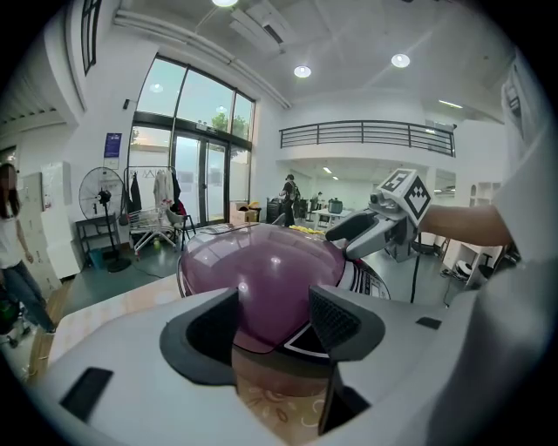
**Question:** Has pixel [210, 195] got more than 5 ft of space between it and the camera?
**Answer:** yes

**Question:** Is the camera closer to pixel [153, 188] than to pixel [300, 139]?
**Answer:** yes

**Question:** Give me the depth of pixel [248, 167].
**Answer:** 14.2 ft

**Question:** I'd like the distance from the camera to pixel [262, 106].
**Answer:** 12.4 ft

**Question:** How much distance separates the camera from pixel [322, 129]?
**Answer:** 12.9 ft

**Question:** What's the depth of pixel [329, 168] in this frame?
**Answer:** 17.6 ft

